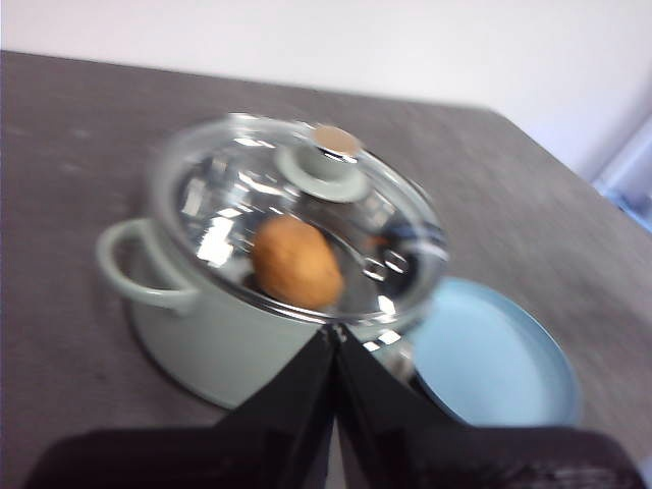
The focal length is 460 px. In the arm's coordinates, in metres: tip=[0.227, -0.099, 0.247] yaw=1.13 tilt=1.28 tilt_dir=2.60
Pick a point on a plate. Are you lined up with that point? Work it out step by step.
Plate: at (487, 362)
Spot straight below the gripper: below the image
Gap right in the image ≈ 0.247 m
Gap up in the image ≈ 0.224 m
Image right, in the arm's axes = (cos(yaw), sin(yaw)) = (cos(1.13), sin(1.13)) = (0.427, 0.904)
Image up, in the arm's axes = (-sin(yaw), cos(yaw)) = (-0.904, 0.427)
Move = gap right × image right + gap up × image up = 0.247 × (0.427, 0.904) + 0.224 × (-0.904, 0.427) = (-0.097, 0.319) m
Target = tip + move = (0.227, -0.099) + (-0.097, 0.319) = (0.130, 0.220) m
Length of the move = √((-0.097)² + 0.319²) = 0.333 m
Lined up (within 0.02 m)? 0.333 ≥ 0.02, so no
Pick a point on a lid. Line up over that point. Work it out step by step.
Lid: at (202, 182)
Spot straight below the gripper: below the image
Gap right in the image ≈ -0.073 m
Gap up in the image ≈ 0.233 m
Image right, in the arm's axes = (cos(yaw), sin(yaw)) = (cos(1.13), sin(1.13)) = (0.427, 0.904)
Image up, in the arm's axes = (-sin(yaw), cos(yaw)) = (-0.904, 0.427)
Move = gap right × image right + gap up × image up = -0.073 × (0.427, 0.904) + 0.233 × (-0.904, 0.427) = (-0.242, 0.033) m
Target = tip + move = (0.227, -0.099) + (-0.242, 0.033) = (-0.015, -0.066) m
Length of the move = √((-0.242)² + 0.033²) = 0.244 m
Lined up already (within 0.02 m)? 0.244 ≥ 0.02, so no
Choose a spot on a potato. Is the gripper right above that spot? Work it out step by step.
Potato: at (295, 264)
Spot straight below the gripper: below the image
Gap right in the image ≈ 0.015 m
Gap up in the image ≈ 0.196 m
Image right, in the arm's axes = (cos(yaw), sin(yaw)) = (cos(1.13), sin(1.13)) = (0.427, 0.904)
Image up, in the arm's axes = (-sin(yaw), cos(yaw)) = (-0.904, 0.427)
Move = gap right × image right + gap up × image up = 0.015 × (0.427, 0.904) + 0.196 × (-0.904, 0.427) = (-0.171, 0.097) m
Target = tip + move = (0.227, -0.099) + (-0.171, 0.097) = (0.056, -0.002) m
Length of the move = √((-0.171)² + 0.097²) = 0.197 m
Lined up (within 0.02 m)? 0.197 ≥ 0.02, so no
